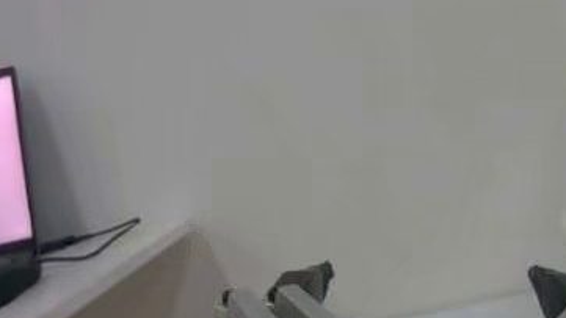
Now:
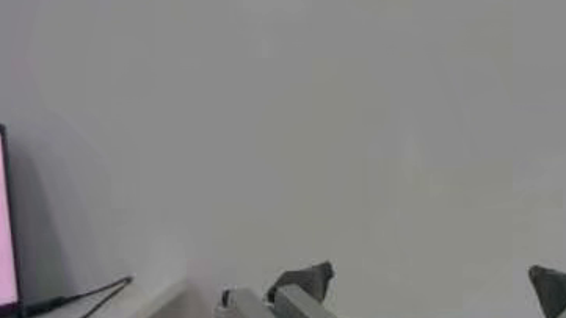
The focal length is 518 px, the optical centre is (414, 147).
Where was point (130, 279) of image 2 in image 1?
[139, 220]
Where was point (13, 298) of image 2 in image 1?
[28, 234]
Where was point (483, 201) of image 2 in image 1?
[481, 153]
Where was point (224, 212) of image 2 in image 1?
[229, 158]
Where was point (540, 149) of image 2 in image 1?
[537, 104]
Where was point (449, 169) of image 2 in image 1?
[448, 122]
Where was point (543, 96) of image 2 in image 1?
[542, 52]
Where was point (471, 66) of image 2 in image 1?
[473, 21]
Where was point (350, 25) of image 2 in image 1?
out of view
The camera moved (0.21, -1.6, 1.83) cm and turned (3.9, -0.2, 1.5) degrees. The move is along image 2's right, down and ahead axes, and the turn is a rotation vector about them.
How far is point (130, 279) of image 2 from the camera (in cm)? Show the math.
In image 1: (139, 220)
Lens distortion: small
Corrected for the turn = (139, 220) rotated by (-3.9, 0.2, -1.5) degrees = (140, 263)
Disparity in y = 263 − 279 = -16 px
Pixels from centre = 263 − 147 = 116 px
Depth = (focal length × move down − pixels from centre × move ahead) ÷ disparity = (518 × (-1.6) − 116 × 1.83) ÷ (-16) = (-828.8 − 212.28) ÷ (-16) = -1041.08 ÷ (-16) = 65.1 cm
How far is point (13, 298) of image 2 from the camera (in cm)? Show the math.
In image 1: (28, 234)
Lens distortion: too large to triangulate
Depth ≈ 60.9 cm
